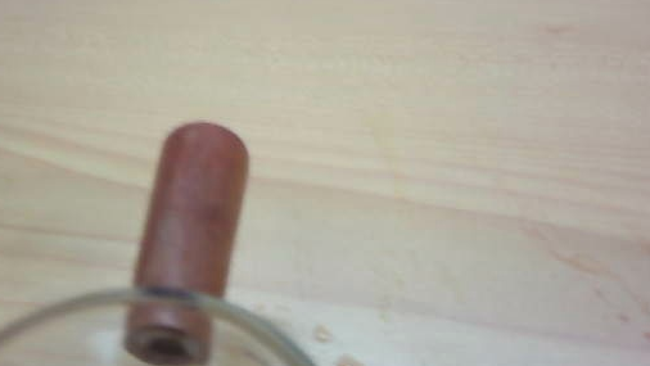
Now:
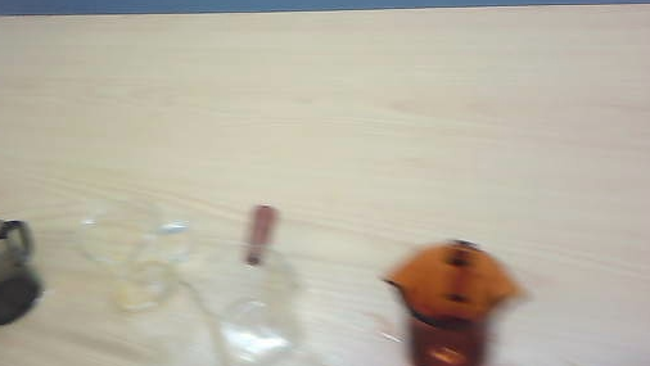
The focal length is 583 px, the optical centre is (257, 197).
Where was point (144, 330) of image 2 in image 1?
out of view
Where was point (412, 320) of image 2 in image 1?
out of view
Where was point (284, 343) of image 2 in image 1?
out of view
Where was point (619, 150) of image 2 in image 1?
out of view
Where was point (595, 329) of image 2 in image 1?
out of view
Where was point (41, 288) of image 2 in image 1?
out of view
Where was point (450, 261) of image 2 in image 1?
out of view
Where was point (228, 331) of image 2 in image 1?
out of view
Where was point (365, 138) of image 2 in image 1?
out of view
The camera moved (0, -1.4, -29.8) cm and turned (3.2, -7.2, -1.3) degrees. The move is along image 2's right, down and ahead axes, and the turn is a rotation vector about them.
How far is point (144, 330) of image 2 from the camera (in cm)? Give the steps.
Same point in image 1: out of view, so can't triangulate
Estimated depth: about 41.4 cm
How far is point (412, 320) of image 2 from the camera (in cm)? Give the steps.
Same point in image 1: out of view, so can't triangulate
Estimated depth: about 31.4 cm
